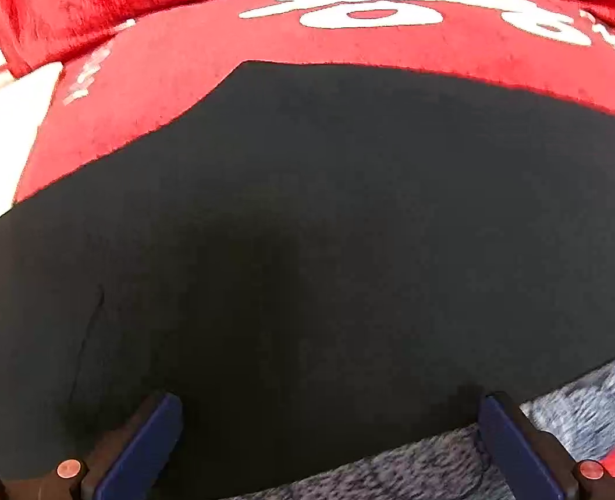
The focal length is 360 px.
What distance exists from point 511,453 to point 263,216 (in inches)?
4.29

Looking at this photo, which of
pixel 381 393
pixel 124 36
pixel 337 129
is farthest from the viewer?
pixel 124 36

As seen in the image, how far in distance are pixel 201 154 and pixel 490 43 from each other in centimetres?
23.4

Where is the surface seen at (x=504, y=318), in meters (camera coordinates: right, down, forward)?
(0.065, 0.021, 0.104)

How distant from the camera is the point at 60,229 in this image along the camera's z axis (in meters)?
0.137

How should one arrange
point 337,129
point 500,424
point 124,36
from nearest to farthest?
point 500,424 → point 337,129 → point 124,36

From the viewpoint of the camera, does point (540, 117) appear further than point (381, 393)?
Yes

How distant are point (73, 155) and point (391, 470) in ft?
0.807

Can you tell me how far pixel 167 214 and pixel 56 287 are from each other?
2.35 inches

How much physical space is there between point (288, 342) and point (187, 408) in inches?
1.55

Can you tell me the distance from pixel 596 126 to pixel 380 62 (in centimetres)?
14.1

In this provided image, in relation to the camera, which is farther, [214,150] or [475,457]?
[214,150]

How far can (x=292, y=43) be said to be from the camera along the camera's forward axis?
0.226 metres

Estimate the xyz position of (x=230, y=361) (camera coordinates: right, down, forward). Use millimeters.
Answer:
(-24, 34, 106)

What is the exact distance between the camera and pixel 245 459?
9.4 centimetres

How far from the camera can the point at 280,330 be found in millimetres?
108

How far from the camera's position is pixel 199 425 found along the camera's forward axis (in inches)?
3.89

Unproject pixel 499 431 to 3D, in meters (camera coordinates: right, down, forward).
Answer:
(0.052, 0.049, 0.079)

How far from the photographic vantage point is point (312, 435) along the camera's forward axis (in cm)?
9.6

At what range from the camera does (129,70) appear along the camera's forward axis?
24.7cm

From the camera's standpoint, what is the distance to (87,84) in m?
0.258

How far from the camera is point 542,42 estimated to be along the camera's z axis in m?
0.232
